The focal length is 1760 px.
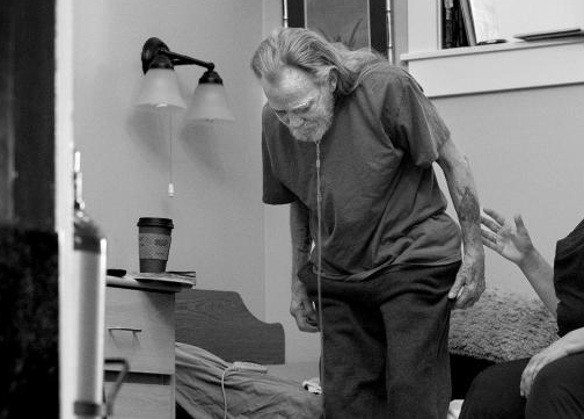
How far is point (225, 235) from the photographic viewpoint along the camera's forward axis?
5.83 metres

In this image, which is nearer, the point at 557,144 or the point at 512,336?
the point at 512,336

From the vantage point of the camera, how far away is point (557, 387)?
11.8 feet

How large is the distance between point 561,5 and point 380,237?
13.5ft

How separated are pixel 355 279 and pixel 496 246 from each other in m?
0.37

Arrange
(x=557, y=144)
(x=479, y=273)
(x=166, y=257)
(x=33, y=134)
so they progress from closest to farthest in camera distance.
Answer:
(x=33, y=134)
(x=479, y=273)
(x=166, y=257)
(x=557, y=144)

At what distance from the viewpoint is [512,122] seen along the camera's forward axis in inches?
223

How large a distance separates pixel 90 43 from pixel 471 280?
5.77ft

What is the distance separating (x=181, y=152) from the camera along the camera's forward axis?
18.5 ft

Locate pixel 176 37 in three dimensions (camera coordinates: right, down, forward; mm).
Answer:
(-369, -550, 5670)

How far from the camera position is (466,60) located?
18.7 ft

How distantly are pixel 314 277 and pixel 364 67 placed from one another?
51 centimetres

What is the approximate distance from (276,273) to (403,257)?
208cm

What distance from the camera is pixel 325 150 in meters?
4.11

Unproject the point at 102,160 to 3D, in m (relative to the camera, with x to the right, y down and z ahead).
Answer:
(-0.56, -0.14, 5.27)

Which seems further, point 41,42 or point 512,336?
point 512,336

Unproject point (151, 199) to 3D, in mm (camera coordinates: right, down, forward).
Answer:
(-438, -32, 5492)

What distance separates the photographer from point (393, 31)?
19.2 ft

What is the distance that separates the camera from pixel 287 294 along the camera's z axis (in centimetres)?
597

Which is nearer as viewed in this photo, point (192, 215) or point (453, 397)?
point (453, 397)

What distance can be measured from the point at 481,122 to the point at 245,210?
861mm

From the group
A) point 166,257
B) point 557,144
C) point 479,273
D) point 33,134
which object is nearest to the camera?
point 33,134

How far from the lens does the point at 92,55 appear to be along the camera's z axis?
207 inches
